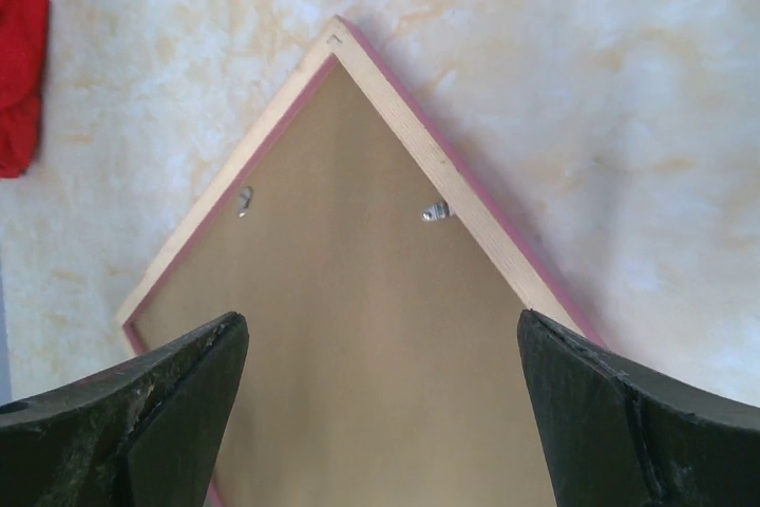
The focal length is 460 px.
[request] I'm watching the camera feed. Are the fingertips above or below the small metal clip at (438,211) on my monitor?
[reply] below
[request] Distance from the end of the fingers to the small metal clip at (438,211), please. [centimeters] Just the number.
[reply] 12.3
